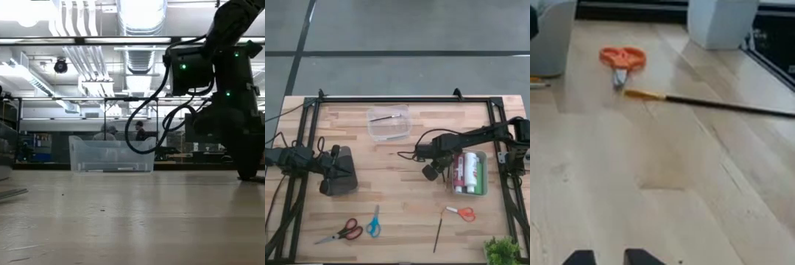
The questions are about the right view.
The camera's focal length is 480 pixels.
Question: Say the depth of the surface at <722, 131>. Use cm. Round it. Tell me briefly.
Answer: Looks like 44 cm.

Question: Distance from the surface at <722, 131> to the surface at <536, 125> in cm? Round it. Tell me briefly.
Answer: They're about 16 cm apart.

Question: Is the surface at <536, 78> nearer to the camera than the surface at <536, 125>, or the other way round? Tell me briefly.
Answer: The surface at <536, 125> is closest.

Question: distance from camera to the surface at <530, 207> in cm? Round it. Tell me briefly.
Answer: It's 30 cm away.

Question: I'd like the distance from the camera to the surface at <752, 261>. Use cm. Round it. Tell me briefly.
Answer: About 29 cm.

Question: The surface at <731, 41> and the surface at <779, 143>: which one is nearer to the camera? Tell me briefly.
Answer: The surface at <779, 143> is in front.

